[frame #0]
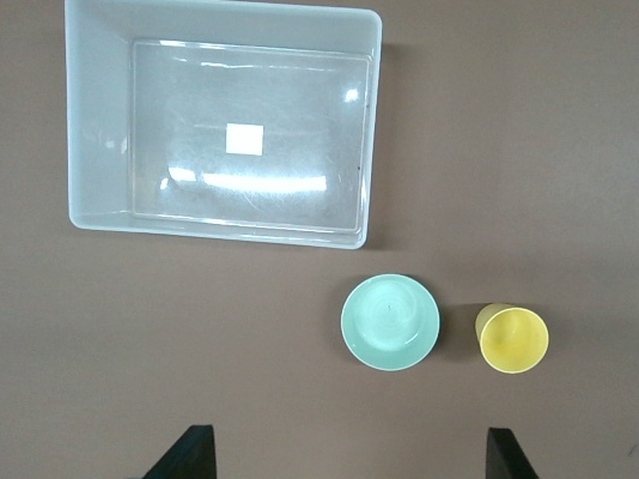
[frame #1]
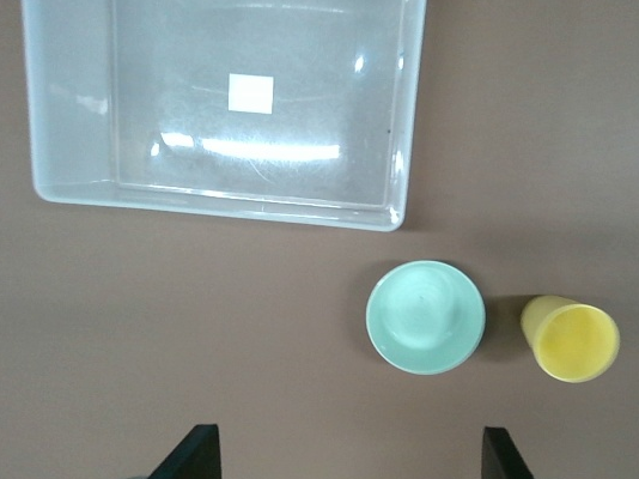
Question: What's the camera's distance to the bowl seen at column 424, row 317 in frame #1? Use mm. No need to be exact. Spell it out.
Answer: Five hundred fifteen millimetres.

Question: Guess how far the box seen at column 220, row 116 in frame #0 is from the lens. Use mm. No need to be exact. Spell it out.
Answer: Five hundred seventy-two millimetres.

